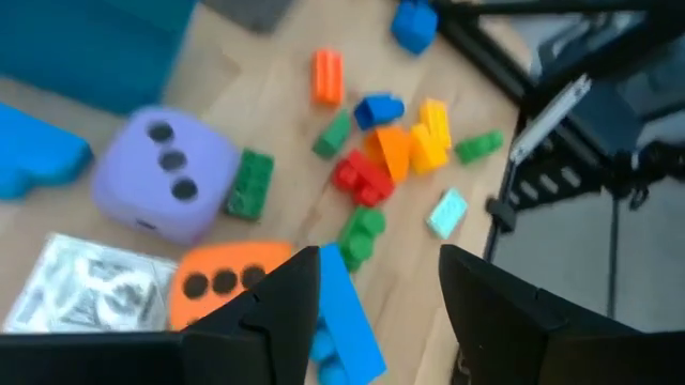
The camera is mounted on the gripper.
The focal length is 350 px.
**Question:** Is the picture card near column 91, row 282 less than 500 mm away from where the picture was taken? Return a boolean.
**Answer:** true

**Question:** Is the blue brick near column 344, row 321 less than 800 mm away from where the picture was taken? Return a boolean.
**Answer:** true

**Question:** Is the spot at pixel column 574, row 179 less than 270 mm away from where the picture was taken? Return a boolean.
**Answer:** false

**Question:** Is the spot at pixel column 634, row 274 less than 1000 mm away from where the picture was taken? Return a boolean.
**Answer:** false

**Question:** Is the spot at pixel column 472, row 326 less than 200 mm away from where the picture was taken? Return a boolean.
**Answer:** true

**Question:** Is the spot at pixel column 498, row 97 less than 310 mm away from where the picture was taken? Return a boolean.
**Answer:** false

